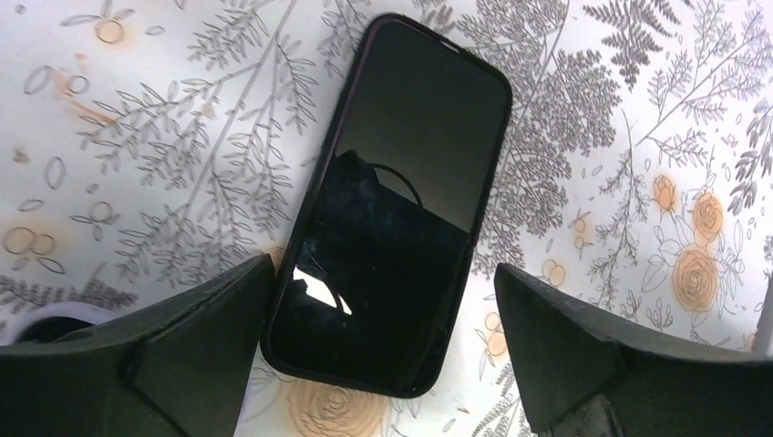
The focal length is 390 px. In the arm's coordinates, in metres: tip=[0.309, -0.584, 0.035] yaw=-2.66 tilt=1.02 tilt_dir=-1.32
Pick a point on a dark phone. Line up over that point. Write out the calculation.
Dark phone: pixel (371, 279)
Spot straight below the gripper: (375, 271)
Offset right in the image ~ -0.001 m
Offset up in the image ~ -0.003 m
Image right, in the arm's axes = (cos(yaw), sin(yaw)) = (cos(-2.66), sin(-2.66)) = (-0.886, -0.463)
Image up, in the arm's axes = (-sin(yaw), cos(yaw)) = (0.463, -0.886)
Move = offset right * image right + offset up * image up = -0.001 * (-0.886, -0.463) + (-0.003) * (0.463, -0.886) = (-0.001, 0.003) m
Target = tip + move = (0.309, -0.584) + (-0.001, 0.003) = (0.308, -0.581) m
Length of the move = sqrt((-0.001)**2 + 0.003**2) = 0.003 m
Lined up before moving (within 0.02 m)? 0.003 < 0.02, so yes
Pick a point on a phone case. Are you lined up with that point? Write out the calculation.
Phone case: pixel (447, 319)
Spot straight below the gripper: (375, 271)
Offset right in the image ~ 0.035 m
Offset up in the image ~ -0.020 m
Image right, in the arm's axes = (cos(yaw), sin(yaw)) = (cos(-2.66), sin(-2.66)) = (-0.886, -0.463)
Image up, in the arm's axes = (-sin(yaw), cos(yaw)) = (0.463, -0.886)
Move = offset right * image right + offset up * image up = 0.035 * (-0.886, -0.463) + (-0.020) * (0.463, -0.886) = (-0.040, 0.002) m
Target = tip + move = (0.309, -0.584) + (-0.040, 0.002) = (0.269, -0.582) m
Length of the move = sqrt((-0.040)**2 + 0.002**2) = 0.040 m
Lined up (within 0.02 m)? 0.040 >= 0.02, so no
